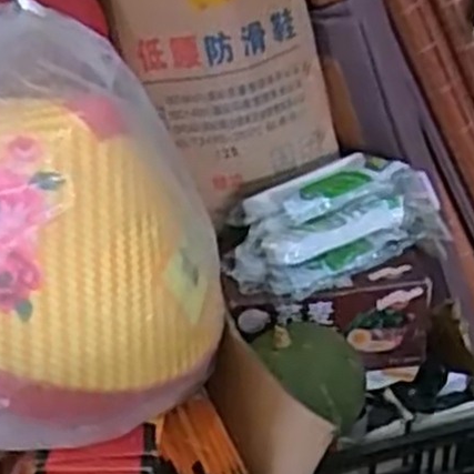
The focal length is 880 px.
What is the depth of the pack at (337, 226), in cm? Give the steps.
Opposite edges: (224, 264), (438, 198)
Real size ≈ 28.0 cm
Size in the image = √((438 - 224)² + (264 - 198)²) = 224 px
Distance = focal length × real size / size in the image = 880 × 28.0 / 224 = 110.0 cm
